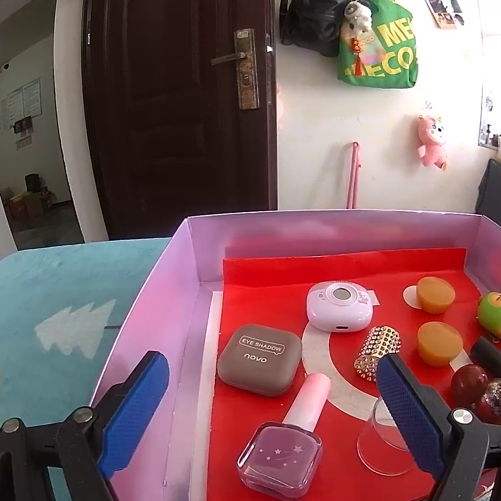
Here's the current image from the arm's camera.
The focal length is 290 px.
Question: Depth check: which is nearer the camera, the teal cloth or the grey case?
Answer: grey case

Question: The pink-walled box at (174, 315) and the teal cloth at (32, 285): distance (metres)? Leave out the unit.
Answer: 0.254

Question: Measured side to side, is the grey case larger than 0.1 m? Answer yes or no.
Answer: no

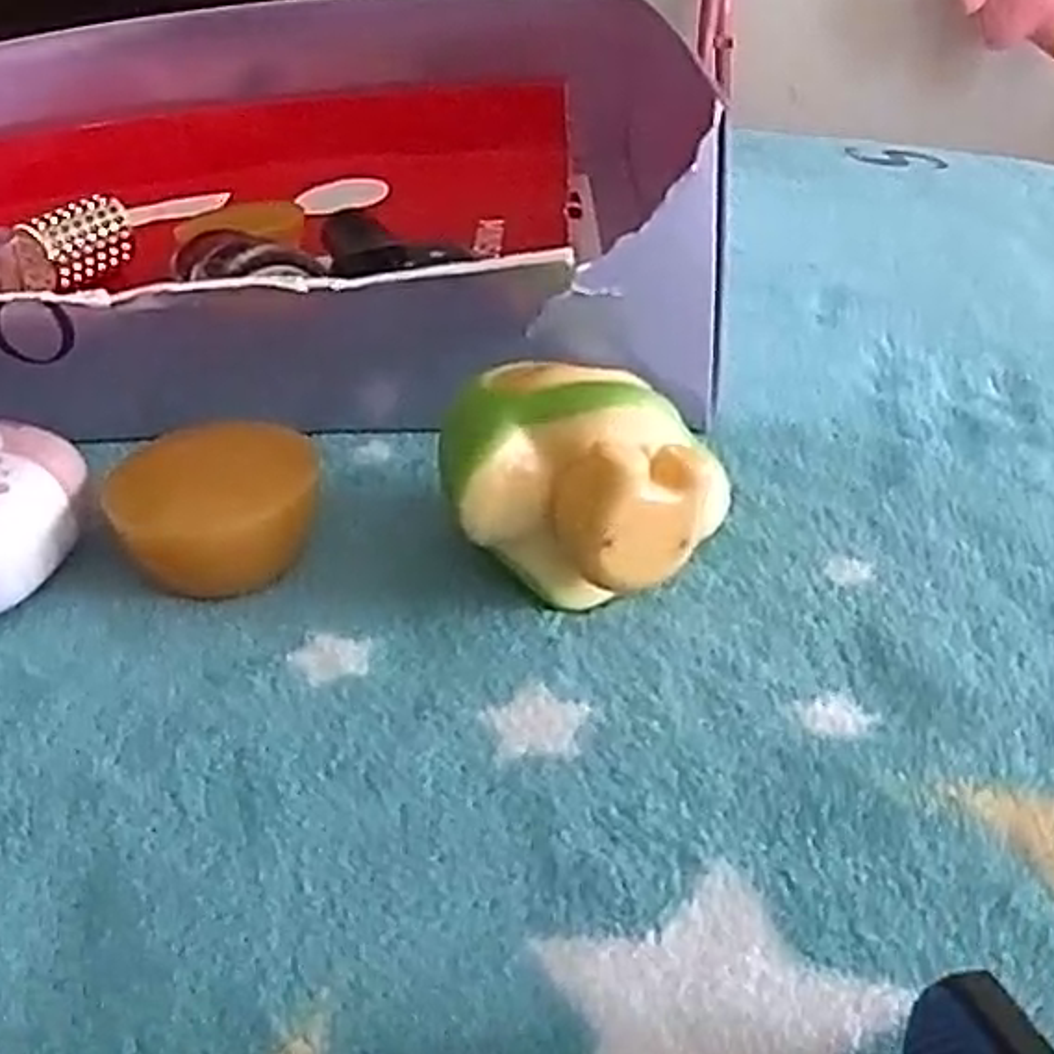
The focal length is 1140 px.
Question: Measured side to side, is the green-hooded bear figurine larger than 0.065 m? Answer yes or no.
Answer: no

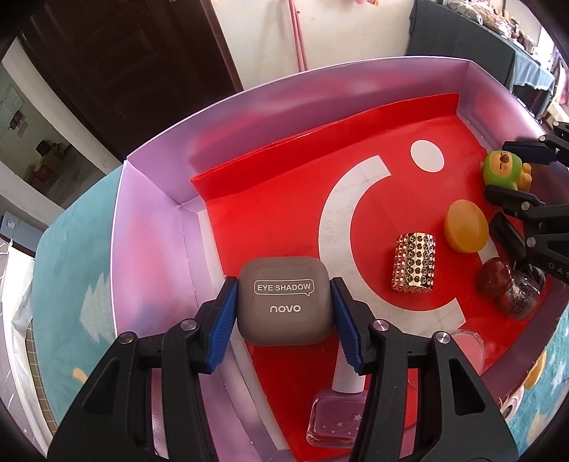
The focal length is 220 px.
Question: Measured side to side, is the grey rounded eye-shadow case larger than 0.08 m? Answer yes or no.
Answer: no

